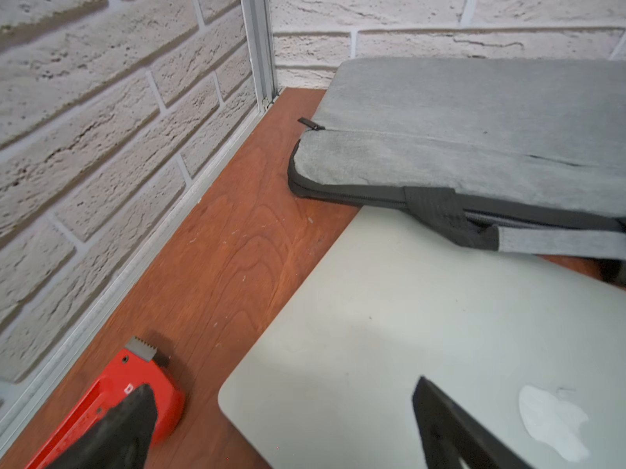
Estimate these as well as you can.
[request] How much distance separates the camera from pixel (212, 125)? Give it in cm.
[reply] Approximately 39 cm
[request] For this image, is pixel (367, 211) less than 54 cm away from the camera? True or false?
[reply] True
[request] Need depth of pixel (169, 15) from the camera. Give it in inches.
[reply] Approximately 11 in
